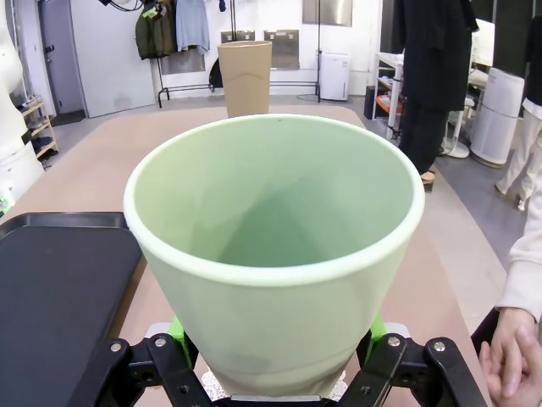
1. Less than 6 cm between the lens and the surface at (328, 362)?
no
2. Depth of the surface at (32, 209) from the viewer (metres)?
Looks like 0.359 m.
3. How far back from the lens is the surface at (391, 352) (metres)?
Around 0.088 m.
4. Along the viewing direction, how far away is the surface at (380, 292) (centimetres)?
Estimated at 6.9 cm.
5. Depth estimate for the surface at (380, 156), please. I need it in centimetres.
I'd say 9.2 cm.
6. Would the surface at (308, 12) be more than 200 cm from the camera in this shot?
yes
